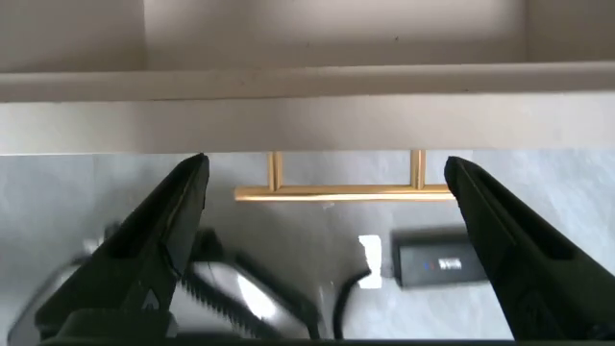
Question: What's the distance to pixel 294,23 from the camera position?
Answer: Its depth is about 282 mm.

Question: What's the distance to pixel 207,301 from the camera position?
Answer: Its depth is about 404 mm.

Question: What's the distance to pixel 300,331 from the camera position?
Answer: Its depth is about 418 mm.

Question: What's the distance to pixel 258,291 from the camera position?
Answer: Its depth is about 415 mm.

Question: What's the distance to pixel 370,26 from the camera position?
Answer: Its depth is about 278 mm.

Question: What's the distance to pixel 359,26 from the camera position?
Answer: Its depth is about 279 mm.

